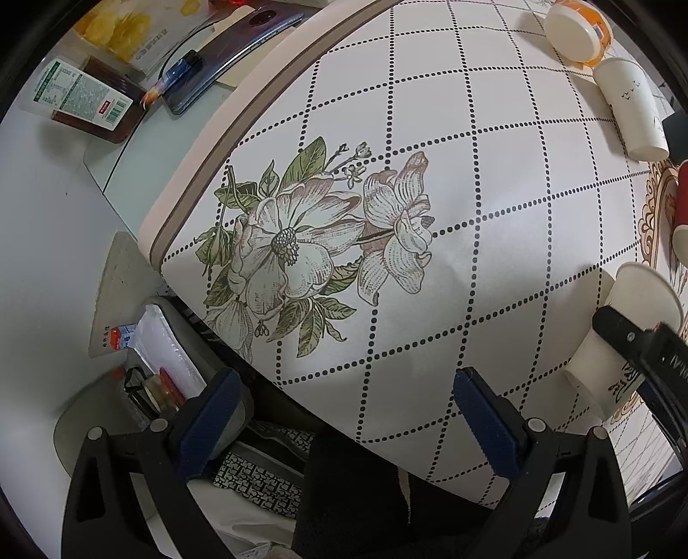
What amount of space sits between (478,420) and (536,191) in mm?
153

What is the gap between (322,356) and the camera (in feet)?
0.539

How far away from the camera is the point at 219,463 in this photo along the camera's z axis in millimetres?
540

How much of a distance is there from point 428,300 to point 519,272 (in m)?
0.065

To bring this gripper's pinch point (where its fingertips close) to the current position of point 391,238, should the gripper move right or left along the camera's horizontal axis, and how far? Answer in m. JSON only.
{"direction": "right", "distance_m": 0.027}

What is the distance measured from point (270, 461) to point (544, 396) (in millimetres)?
645

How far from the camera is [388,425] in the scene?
0.161m

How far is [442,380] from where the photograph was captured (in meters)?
0.155

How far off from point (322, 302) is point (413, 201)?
84 mm

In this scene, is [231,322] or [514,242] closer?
[514,242]

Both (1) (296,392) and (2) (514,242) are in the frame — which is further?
(1) (296,392)

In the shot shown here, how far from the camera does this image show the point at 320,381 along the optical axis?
16.6 cm

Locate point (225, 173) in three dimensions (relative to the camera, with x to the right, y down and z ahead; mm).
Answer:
(-90, -89, 168)

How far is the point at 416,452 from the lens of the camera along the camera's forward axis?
159 mm

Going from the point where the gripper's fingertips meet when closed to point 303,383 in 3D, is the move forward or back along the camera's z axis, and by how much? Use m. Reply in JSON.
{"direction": "forward", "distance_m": 0.037}

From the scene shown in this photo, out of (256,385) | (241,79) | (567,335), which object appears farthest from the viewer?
(256,385)

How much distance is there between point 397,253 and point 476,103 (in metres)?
0.131

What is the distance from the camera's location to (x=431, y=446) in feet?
0.518

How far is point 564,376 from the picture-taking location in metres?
0.140

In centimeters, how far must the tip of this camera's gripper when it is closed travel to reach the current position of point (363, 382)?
4.1

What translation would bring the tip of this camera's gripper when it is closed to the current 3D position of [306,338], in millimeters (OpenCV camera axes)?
(-25, -5, 35)

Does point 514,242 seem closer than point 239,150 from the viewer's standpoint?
Yes

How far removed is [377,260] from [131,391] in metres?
0.795

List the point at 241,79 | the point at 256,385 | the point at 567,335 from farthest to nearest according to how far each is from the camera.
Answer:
the point at 256,385 > the point at 241,79 > the point at 567,335

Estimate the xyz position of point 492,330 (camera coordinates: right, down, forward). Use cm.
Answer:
(9.3, 2.4, 14.8)

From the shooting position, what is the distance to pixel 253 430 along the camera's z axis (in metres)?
0.623

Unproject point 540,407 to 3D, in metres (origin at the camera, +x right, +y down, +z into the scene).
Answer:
(0.146, 0.086, 0.145)
